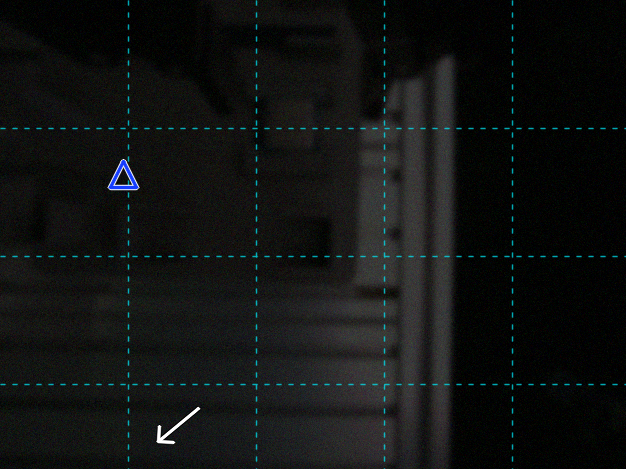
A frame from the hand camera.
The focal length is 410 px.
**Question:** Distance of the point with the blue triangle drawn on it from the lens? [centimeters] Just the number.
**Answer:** 24.7

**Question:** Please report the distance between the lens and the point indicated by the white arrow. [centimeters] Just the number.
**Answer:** 27.9

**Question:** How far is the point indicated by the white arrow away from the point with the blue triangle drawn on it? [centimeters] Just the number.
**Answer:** 18.1

